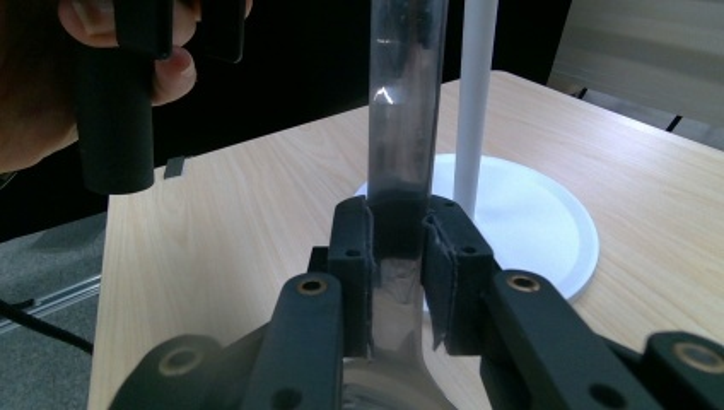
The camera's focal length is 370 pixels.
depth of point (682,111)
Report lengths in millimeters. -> 1192 millimeters
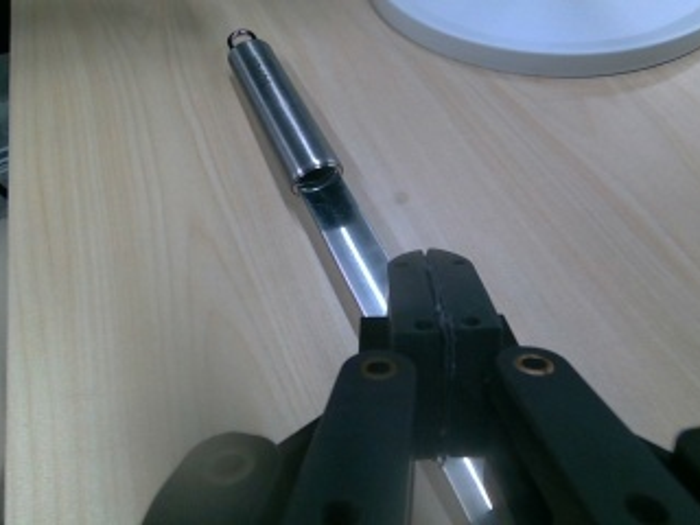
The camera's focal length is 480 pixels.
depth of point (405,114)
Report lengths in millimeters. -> 212 millimeters
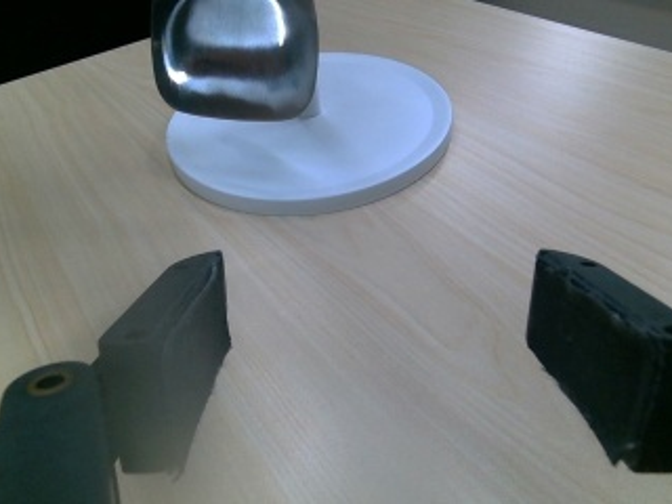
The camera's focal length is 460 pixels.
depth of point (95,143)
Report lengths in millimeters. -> 350 millimeters
